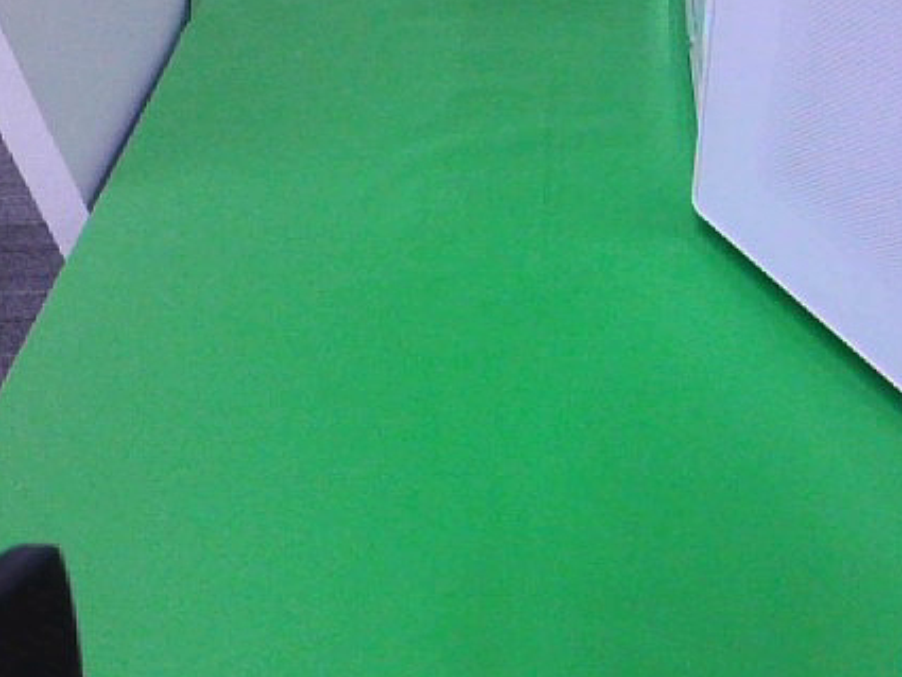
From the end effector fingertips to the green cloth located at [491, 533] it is 31.0cm.
